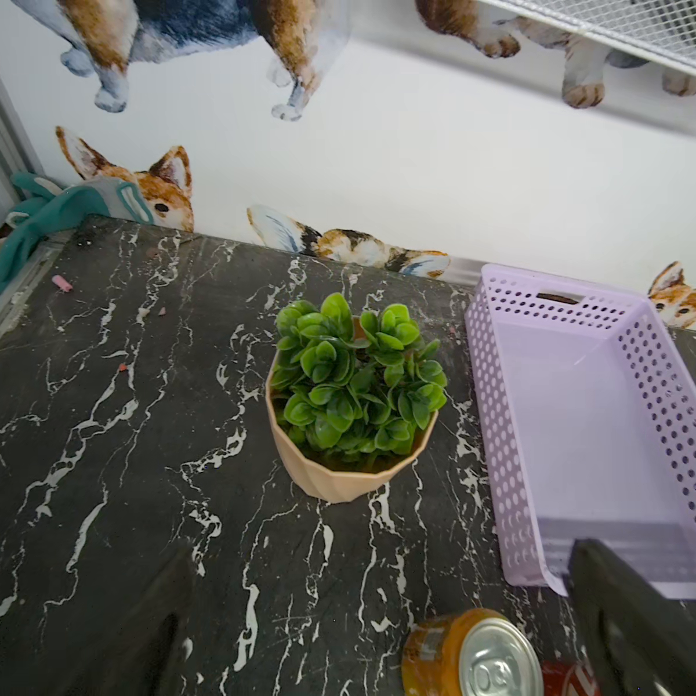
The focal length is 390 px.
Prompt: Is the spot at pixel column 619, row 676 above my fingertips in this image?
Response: No.

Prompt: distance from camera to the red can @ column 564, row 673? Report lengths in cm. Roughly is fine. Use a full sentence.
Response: The camera is separated from the red can @ column 564, row 673 by 7 centimetres.

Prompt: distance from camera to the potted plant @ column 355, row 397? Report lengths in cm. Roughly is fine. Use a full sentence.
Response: The camera is separated from the potted plant @ column 355, row 397 by 27 centimetres.

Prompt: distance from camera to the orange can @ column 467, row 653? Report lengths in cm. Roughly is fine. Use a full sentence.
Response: The camera is separated from the orange can @ column 467, row 653 by 24 centimetres.

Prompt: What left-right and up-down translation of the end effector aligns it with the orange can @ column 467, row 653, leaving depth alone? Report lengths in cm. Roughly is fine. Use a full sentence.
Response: The alignment correction needed for the orange can @ column 467, row 653 in the tool frame is 5 centimetres to the right and 18 centimetres down.

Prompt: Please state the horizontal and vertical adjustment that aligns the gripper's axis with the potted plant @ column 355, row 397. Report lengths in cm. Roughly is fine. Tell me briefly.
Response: You'd move 2 centimetres to the left and 7 centimetres down.

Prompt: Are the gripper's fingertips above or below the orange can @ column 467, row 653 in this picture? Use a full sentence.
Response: The gripper's fingertips appear above the orange can @ column 467, row 653 in the picture.

